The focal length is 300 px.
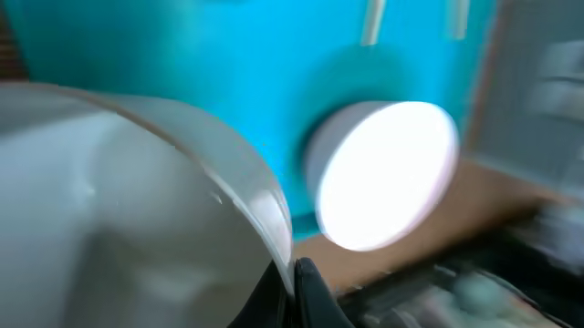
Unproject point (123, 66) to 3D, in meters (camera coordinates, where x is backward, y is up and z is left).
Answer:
(-0.158, 0.053, 0.091)

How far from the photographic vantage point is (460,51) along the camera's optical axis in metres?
0.270

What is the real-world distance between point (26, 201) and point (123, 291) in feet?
0.175

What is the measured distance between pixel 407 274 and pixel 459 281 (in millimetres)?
87

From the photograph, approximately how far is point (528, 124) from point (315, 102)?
205mm

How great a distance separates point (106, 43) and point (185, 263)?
0.387ft

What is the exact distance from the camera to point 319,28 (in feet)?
0.656

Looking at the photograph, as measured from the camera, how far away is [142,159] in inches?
4.71

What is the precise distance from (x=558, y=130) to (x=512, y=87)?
0.174 feet

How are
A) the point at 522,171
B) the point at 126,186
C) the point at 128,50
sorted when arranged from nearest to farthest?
the point at 126,186 → the point at 128,50 → the point at 522,171

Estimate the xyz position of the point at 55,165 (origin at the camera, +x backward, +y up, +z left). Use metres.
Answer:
(-0.110, 0.000, 0.089)

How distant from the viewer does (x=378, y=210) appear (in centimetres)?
26.2

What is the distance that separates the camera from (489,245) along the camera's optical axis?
0.402 meters

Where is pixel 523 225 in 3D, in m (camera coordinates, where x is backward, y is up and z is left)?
(-0.491, -0.102, -0.386)

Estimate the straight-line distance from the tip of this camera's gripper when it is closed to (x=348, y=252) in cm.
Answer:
24.0

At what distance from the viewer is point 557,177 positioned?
0.260 meters

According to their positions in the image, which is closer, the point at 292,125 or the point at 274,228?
the point at 274,228

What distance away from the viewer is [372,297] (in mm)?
363

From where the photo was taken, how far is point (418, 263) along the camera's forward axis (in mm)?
393

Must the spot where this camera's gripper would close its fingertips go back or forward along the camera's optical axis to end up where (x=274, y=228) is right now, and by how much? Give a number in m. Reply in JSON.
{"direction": "back", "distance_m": 0.017}

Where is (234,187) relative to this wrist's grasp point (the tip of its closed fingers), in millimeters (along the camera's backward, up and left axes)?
(24, 28, 13)

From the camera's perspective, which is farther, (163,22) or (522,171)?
(522,171)

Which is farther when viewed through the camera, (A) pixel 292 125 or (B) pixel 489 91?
(B) pixel 489 91

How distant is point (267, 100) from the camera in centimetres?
20.4

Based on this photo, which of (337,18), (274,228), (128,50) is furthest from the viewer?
(337,18)

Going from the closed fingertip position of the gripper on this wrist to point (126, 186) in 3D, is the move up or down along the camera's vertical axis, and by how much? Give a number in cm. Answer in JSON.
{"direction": "up", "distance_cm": 2.5}
